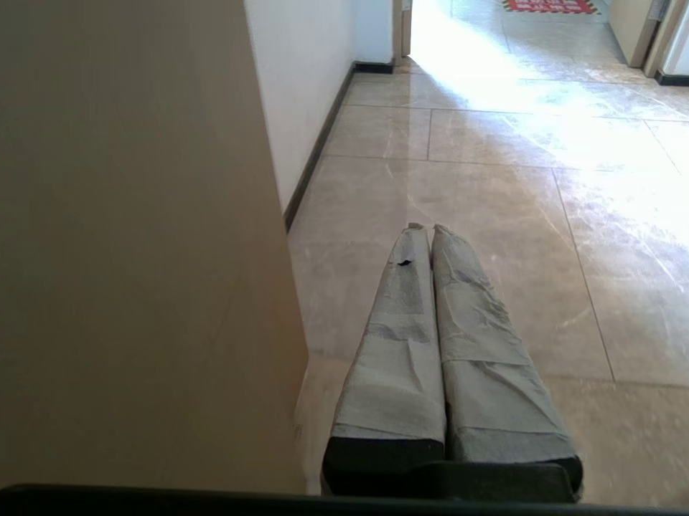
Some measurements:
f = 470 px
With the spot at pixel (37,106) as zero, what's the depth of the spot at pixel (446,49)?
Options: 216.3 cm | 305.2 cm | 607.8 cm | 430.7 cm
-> 216.3 cm
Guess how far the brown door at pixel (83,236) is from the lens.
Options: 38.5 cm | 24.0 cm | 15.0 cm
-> 24.0 cm
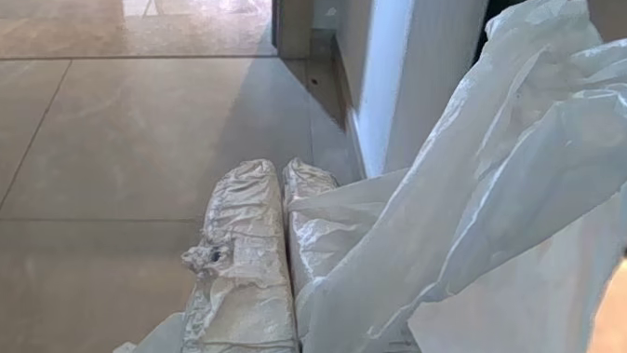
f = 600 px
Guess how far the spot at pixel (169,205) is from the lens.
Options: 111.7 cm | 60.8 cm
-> 111.7 cm
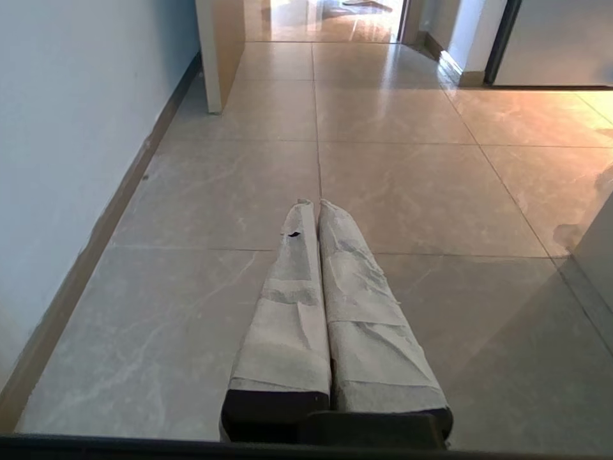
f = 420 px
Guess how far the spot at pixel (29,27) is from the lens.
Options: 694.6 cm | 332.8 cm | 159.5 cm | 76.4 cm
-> 76.4 cm
